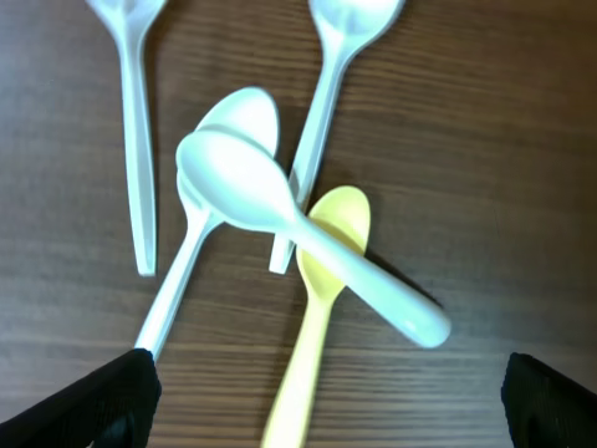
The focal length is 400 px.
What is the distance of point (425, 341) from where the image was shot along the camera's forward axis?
0.210 m

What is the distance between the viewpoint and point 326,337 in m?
0.211

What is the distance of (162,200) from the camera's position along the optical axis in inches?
7.48

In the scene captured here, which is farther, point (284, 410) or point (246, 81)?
point (284, 410)

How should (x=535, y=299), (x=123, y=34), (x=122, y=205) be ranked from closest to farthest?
(x=123, y=34) → (x=122, y=205) → (x=535, y=299)

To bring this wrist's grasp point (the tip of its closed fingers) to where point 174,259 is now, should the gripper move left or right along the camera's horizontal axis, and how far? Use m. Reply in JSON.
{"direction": "left", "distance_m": 0.066}

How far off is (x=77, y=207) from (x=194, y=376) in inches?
3.99

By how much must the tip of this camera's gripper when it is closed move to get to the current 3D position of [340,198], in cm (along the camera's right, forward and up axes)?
(1.2, 8.7, 4.6)

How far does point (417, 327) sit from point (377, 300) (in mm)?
28

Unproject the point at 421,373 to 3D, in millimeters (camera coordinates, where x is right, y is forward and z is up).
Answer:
(69, 220, -84)

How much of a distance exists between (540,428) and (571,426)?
0.041 ft

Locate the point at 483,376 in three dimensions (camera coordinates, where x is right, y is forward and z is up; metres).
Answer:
(0.106, 0.222, -0.087)

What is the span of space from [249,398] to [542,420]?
17.2 cm

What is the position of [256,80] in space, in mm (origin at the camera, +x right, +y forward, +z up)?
(-18, 178, 63)

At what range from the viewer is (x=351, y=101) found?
0.594 ft

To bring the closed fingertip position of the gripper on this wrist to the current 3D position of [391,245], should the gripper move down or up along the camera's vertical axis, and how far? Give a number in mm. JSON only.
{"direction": "up", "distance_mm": 24}

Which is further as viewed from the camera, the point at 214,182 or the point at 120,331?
the point at 120,331

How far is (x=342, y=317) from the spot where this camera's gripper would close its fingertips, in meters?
0.116

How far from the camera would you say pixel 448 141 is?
0.187 meters

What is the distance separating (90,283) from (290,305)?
96mm

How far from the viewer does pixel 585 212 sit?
0.651 ft

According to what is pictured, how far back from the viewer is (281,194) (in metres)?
0.175

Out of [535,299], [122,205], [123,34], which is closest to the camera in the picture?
[123,34]

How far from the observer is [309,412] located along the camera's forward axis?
218 millimetres

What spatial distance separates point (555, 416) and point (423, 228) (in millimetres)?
132

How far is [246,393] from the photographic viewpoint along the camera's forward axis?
0.219 metres

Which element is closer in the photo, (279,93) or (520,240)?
(279,93)
